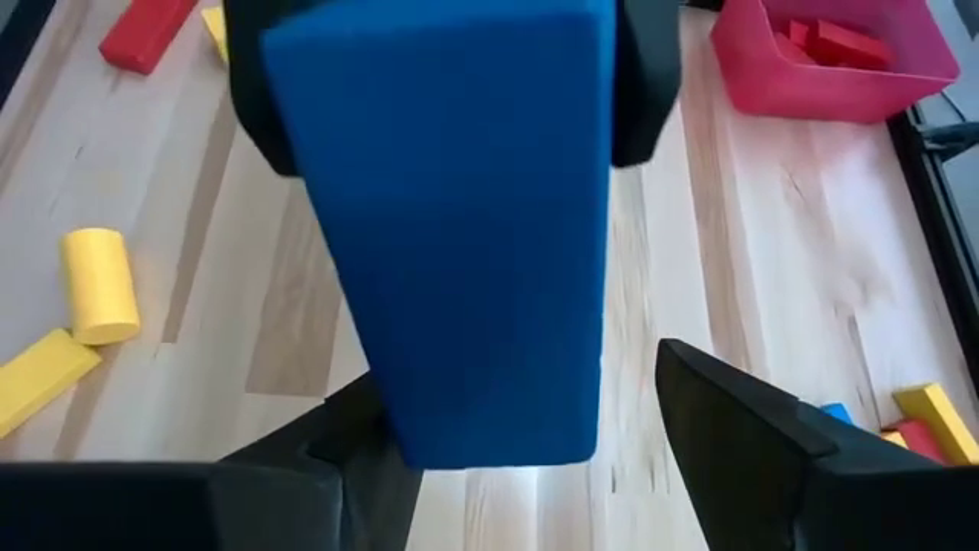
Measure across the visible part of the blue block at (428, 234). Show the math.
Real span ≈ 3.0 cm
Edges: (325, 234), (604, 234)
Span in pixels = 604 − 325 = 279 px
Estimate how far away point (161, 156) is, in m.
0.331
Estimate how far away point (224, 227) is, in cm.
32.2
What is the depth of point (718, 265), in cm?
39.0
